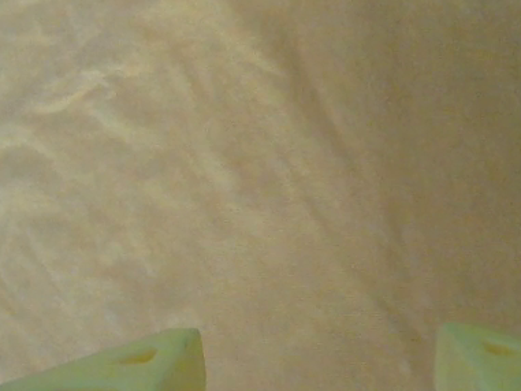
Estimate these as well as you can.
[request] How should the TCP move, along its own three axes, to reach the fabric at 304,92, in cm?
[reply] 0.3 cm to the left; 2.0 cm up; 7.8 cm forward
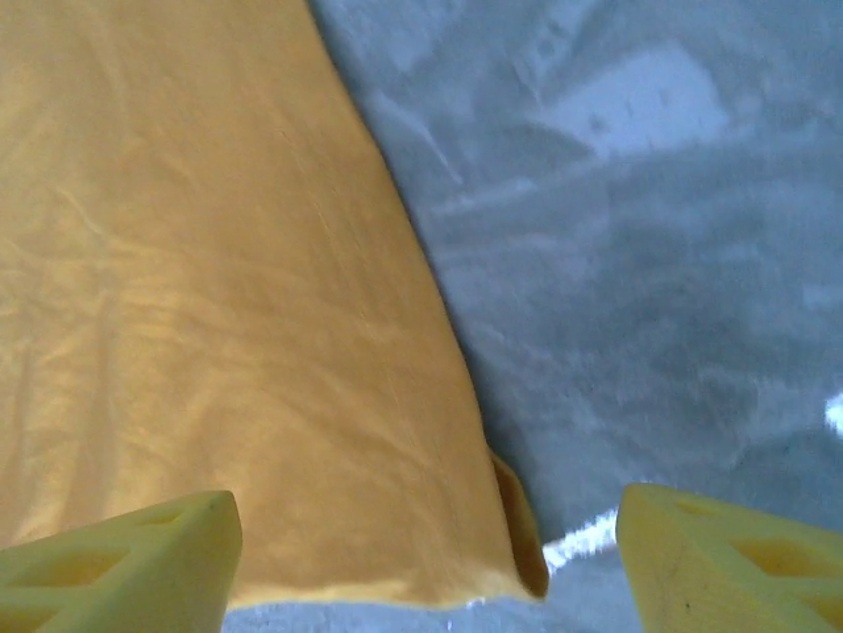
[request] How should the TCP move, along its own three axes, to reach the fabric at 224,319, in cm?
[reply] 6.0 cm to the left; 0.6 cm up; 6.9 cm forward
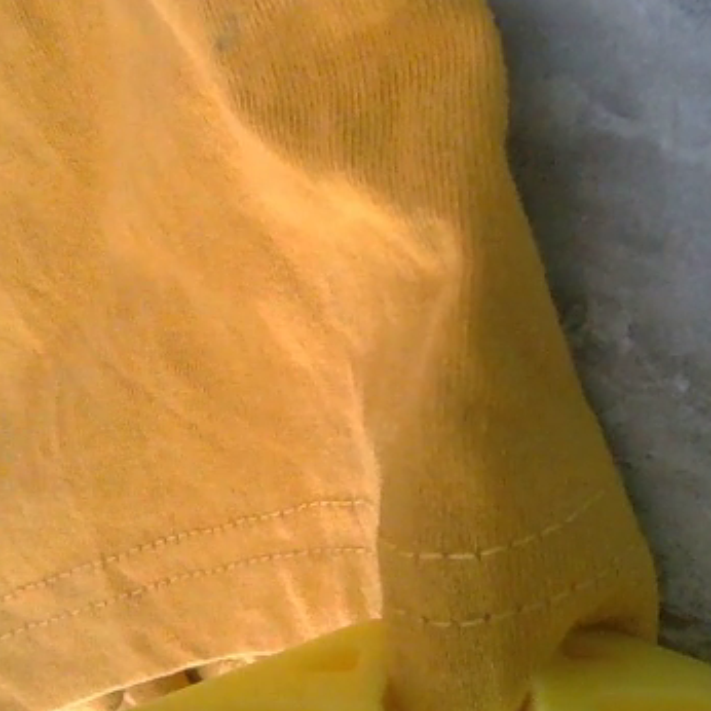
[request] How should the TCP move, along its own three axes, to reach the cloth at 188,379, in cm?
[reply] 3.8 cm to the left; 2.0 cm up; 3.1 cm forward
